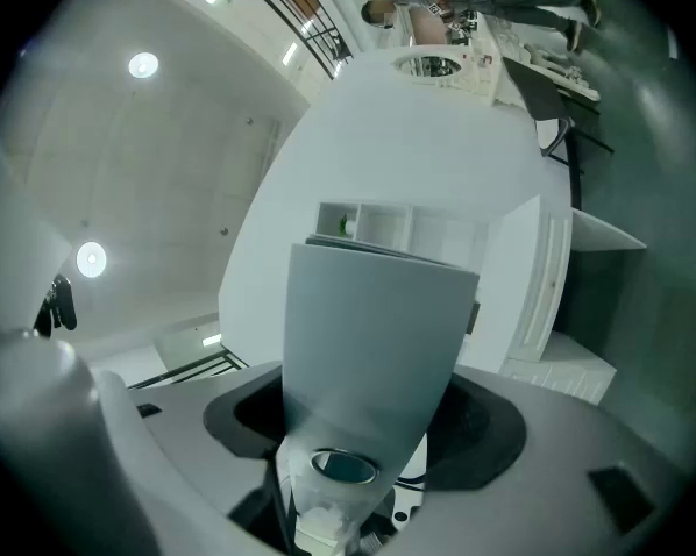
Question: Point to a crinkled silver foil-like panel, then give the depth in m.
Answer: not visible

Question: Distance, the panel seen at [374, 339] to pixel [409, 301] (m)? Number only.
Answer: 0.021

